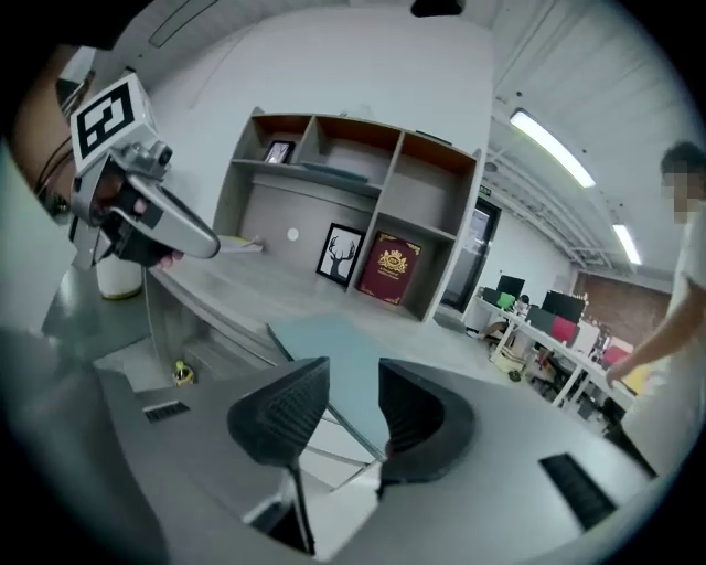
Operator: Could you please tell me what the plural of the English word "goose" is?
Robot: The plural of "goose" is "geese".
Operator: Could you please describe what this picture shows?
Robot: A wide-angle view from a gripper shows a desk with shelves holding a framed deer picture and a dark red book-like item, a second handheld device with a square marker on the left, and a person standing on the right in an office.
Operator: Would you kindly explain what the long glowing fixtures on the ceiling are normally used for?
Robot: They are normally used to light up the room.
Operator: Distance of the spot at pixel (290,209) relative to the book near (319,332)?
Robot: 0.569m
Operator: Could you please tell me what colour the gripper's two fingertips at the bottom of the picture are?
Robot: The gripper's two fingertips are black.
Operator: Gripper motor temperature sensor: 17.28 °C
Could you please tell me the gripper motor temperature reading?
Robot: The gripper motor temperature reading is 17.28 °C.
